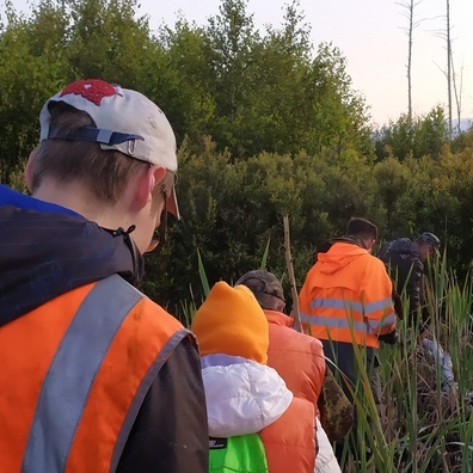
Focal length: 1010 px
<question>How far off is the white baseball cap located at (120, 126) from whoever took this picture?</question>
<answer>roughly 139.4cm</answer>
